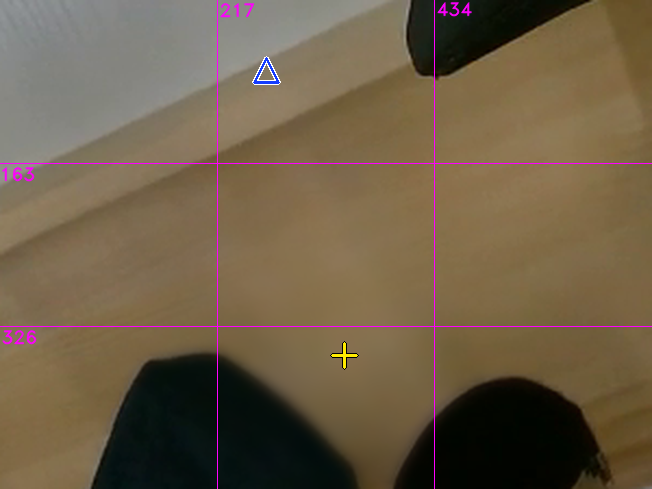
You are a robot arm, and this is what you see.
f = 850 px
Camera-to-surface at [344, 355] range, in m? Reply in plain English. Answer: 0.422 meters from the camera.
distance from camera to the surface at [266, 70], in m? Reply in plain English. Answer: Approximately 0.349 meters.
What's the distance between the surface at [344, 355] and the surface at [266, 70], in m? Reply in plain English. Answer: Just about 0.148 meters.
